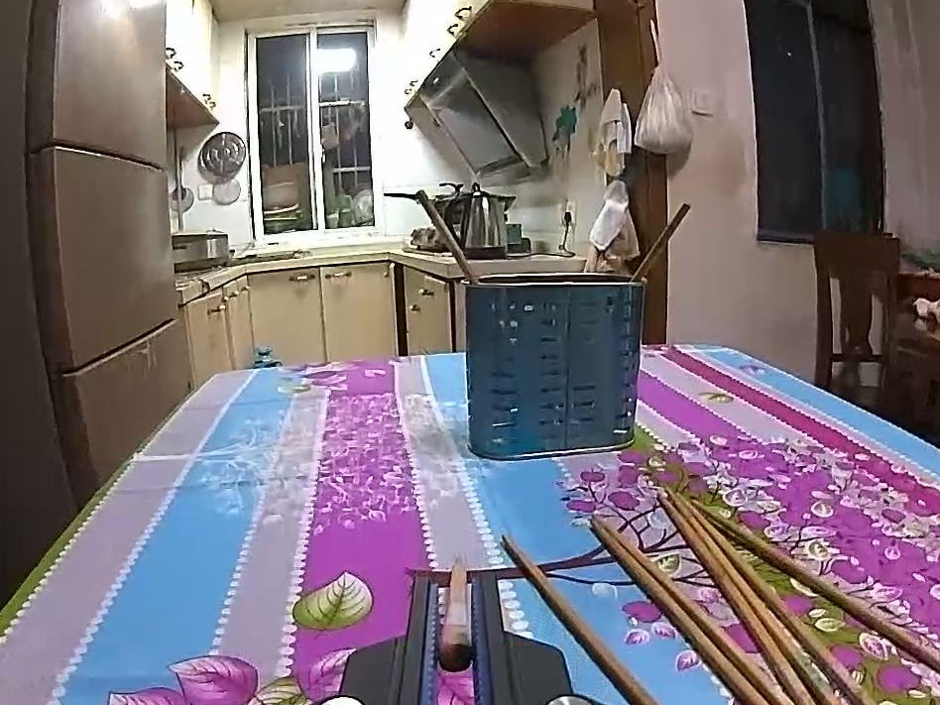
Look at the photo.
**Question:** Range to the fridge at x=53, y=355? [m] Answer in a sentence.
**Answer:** In camera coordinates, the fridge at x=53, y=355 has a depth of 0.785 metres.

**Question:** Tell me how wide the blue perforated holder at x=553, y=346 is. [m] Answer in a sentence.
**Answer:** The blue perforated holder at x=553, y=346 is roughly 0.142 metres across.

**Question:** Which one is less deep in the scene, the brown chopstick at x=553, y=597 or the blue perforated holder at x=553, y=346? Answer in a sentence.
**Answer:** Of the blue perforated holder at x=553, y=346 and the brown chopstick at x=553, y=597, the one nearer the lens is the brown chopstick.

